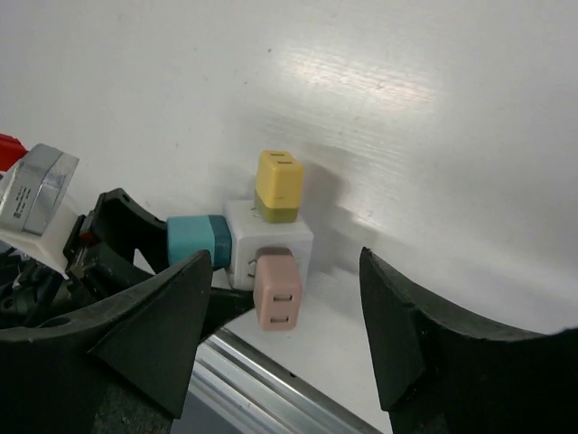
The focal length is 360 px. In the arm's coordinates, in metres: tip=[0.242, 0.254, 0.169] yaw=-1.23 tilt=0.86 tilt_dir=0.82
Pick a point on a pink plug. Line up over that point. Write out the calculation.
Pink plug: pixel (277, 293)
Going straight down, the gripper lands at: (383, 214)
Offset right in the image ≈ -0.038 m
Offset up in the image ≈ -0.041 m
Image right, in the arm's axes = (cos(yaw), sin(yaw)) = (cos(-1.23), sin(-1.23)) = (0.334, -0.942)
Image up, in the arm's axes = (-sin(yaw), cos(yaw)) = (0.942, 0.334)
Move = offset right × image right + offset up × image up = -0.038 × (0.334, -0.942) + (-0.041) × (0.942, 0.334) = (-0.051, 0.022) m
Goal = tip + move = (0.242, 0.254) + (-0.051, 0.022) = (0.191, 0.276) m
Length of the move = √((-0.051)² + 0.022²) = 0.056 m
Lined up before the move (within 0.02 m)? 0.056 ≥ 0.02, so no
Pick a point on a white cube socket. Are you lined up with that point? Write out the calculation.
White cube socket: pixel (254, 234)
Going straight down, the gripper lands at: (383, 214)
Offset right in the image ≈ -0.067 m
Offset up in the image ≈ -0.008 m
Image right, in the arm's axes = (cos(yaw), sin(yaw)) = (cos(-1.23), sin(-1.23)) = (0.334, -0.942)
Image up, in the arm's axes = (-sin(yaw), cos(yaw)) = (0.942, 0.334)
Move = offset right × image right + offset up × image up = -0.067 × (0.334, -0.942) + (-0.008) × (0.942, 0.334) = (-0.030, 0.060) m
Goal = tip + move = (0.242, 0.254) + (-0.030, 0.060) = (0.212, 0.314) m
Length of the move = √((-0.030)² + 0.060²) = 0.067 m
Lined up (within 0.02 m)? 0.067 ≥ 0.02, so no
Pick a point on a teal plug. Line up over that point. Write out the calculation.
Teal plug: pixel (191, 234)
Going straight down, the gripper lands at: (383, 214)
Offset right in the image ≈ -0.113 m
Offset up in the image ≈ -0.011 m
Image right, in the arm's axes = (cos(yaw), sin(yaw)) = (cos(-1.23), sin(-1.23)) = (0.334, -0.942)
Image up, in the arm's axes = (-sin(yaw), cos(yaw)) = (0.942, 0.334)
Move = offset right × image right + offset up × image up = -0.113 × (0.334, -0.942) + (-0.011) × (0.942, 0.334) = (-0.048, 0.103) m
Goal = tip + move = (0.242, 0.254) + (-0.048, 0.103) = (0.194, 0.357) m
Length of the move = √((-0.048)² + 0.103²) = 0.114 m
Lined up before the move (within 0.02 m)? 0.114 ≥ 0.02, so no
